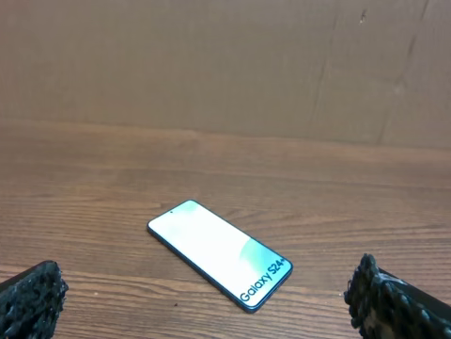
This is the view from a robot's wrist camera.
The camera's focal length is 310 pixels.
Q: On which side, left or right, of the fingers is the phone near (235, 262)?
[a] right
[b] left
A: a
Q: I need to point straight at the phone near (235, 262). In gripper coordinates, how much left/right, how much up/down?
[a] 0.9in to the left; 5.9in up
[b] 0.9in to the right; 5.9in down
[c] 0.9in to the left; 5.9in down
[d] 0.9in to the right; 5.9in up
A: b
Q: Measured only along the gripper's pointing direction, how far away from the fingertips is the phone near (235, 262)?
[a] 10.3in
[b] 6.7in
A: b
